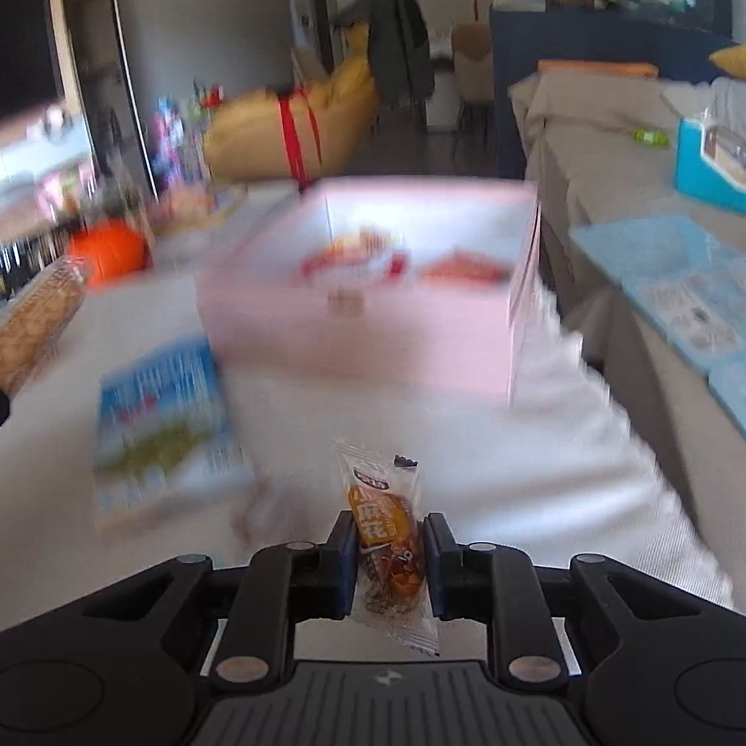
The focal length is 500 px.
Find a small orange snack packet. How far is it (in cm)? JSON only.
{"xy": [386, 523], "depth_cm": 12.9}
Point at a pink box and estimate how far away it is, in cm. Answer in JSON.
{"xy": [376, 317], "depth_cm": 26.2}
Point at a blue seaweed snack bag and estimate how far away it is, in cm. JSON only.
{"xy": [163, 437], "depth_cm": 24.9}
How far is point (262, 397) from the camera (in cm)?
29.6
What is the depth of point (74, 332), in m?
0.408
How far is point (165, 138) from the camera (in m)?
2.739
